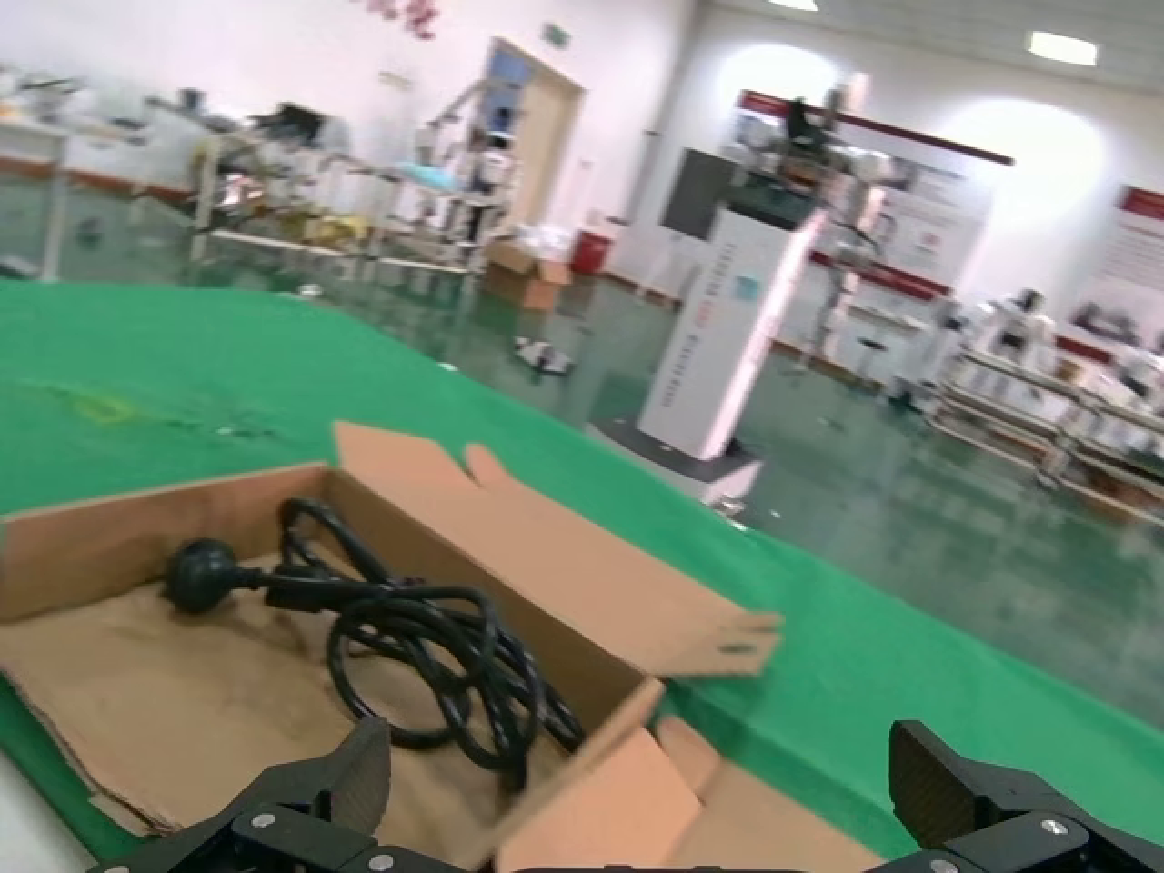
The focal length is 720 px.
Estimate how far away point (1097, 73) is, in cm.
519.2
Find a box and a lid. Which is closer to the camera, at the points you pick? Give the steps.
Box: at (528, 280), depth ~ 556.3 cm
Lid: at (648, 613), depth ~ 45.8 cm
Compare the depths: 45.8 < 556.3
Closer: lid
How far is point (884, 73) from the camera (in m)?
5.629
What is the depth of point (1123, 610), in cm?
338.1
